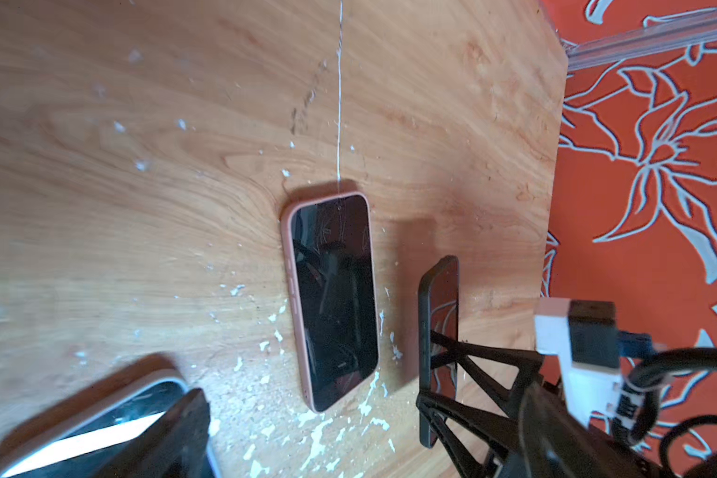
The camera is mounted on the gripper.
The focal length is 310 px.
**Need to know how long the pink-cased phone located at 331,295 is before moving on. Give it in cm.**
15.3 cm

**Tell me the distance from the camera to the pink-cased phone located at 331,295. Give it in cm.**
23.1 cm

